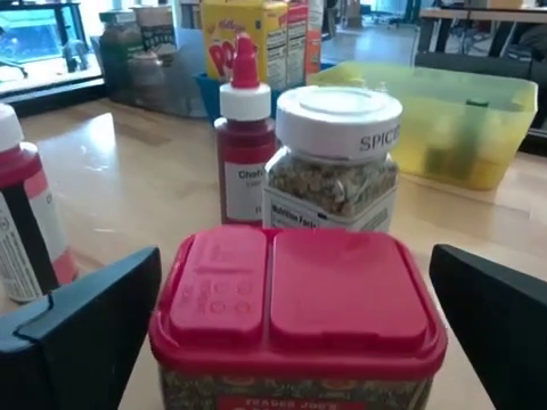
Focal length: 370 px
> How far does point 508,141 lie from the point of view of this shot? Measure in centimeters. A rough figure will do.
28 cm or so.
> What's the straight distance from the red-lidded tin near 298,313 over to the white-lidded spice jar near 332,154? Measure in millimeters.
Around 58 mm, point to point.
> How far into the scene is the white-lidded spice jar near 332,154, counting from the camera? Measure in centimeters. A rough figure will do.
It's 12 cm away.
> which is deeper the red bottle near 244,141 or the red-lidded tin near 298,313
The farther one is the red bottle.
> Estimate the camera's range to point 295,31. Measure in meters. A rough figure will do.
Maybe 0.38 m.
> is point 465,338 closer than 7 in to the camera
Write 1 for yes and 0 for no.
1
